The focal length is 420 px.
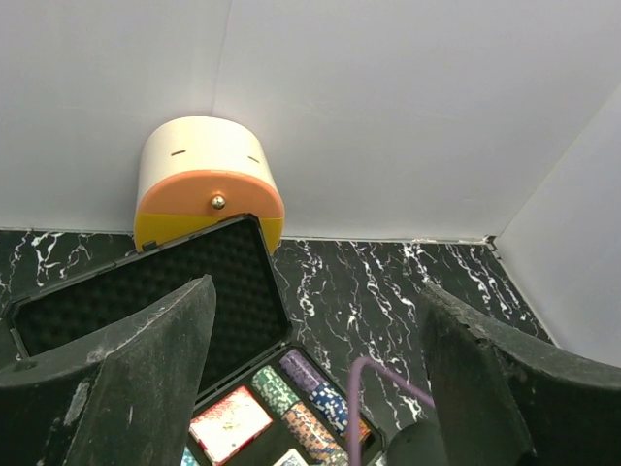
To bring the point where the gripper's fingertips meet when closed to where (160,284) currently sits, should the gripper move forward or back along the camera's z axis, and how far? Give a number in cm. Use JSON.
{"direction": "forward", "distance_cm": 40.4}

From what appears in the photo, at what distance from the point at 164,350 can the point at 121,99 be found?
2.180 ft

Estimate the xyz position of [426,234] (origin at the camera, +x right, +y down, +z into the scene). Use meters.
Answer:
(0.289, 0.004, 1.040)

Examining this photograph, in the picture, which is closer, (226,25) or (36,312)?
(36,312)

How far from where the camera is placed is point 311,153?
0.81 meters

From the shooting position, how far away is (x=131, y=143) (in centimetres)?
71.6

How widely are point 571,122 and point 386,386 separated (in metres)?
0.69

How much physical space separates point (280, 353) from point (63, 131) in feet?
1.62

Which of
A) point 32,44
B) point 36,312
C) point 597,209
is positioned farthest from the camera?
point 597,209

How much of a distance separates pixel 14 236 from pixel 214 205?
39.7 centimetres

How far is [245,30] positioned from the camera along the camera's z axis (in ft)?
2.08

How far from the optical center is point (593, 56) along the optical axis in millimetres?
784

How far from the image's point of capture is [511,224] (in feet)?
3.56

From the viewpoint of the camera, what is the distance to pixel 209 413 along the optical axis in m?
0.54

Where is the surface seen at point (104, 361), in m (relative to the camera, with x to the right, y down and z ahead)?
(-0.037, 0.023, 0.076)

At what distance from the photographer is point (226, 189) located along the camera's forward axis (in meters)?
0.62

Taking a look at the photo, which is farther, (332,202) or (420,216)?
(420,216)

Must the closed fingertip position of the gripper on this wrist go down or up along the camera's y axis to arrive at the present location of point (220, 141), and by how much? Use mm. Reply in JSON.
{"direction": "up", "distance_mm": 163}

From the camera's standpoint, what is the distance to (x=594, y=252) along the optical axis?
86.3 centimetres

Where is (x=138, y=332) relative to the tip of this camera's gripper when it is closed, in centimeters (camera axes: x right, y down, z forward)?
(-3.9, 0.3, -5.7)

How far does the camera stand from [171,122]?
69.6cm

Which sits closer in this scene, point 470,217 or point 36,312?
point 36,312

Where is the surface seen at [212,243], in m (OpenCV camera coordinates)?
(-0.139, 0.015, 0.602)

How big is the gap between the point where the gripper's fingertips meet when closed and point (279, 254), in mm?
724

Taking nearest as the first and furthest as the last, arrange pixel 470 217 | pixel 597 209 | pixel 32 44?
pixel 32 44
pixel 597 209
pixel 470 217

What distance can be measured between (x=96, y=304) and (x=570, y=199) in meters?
0.95

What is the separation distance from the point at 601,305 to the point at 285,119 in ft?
2.43
